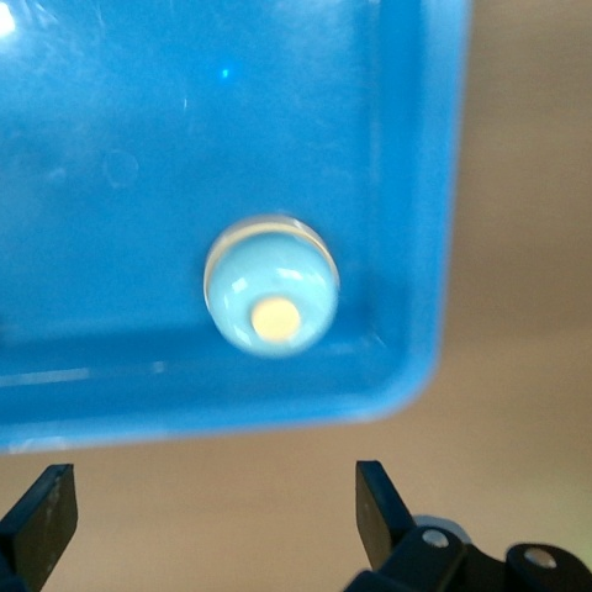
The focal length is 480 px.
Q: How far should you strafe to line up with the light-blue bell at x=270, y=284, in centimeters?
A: Just about 2.1 cm to the right.
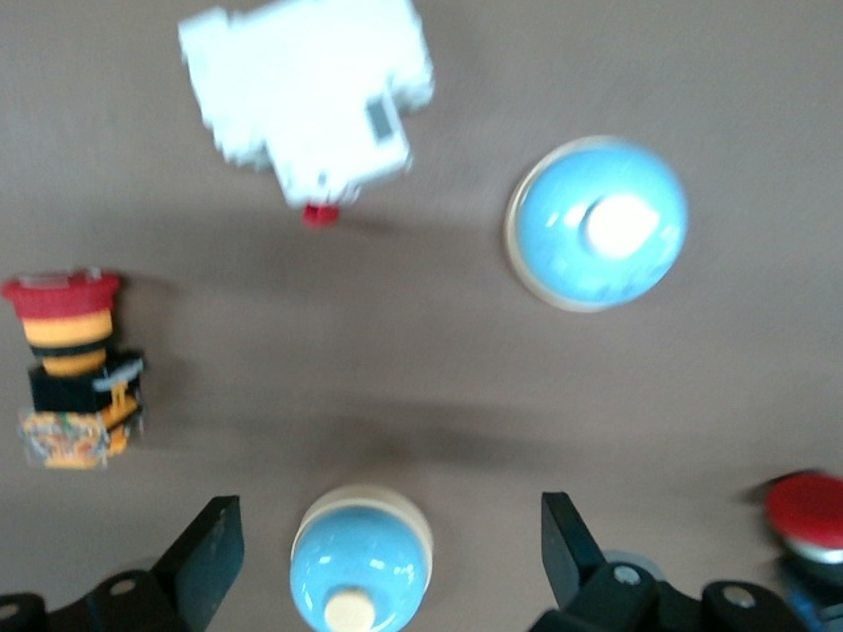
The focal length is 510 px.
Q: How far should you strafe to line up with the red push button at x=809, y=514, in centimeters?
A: Just about 16.4 cm to the right.
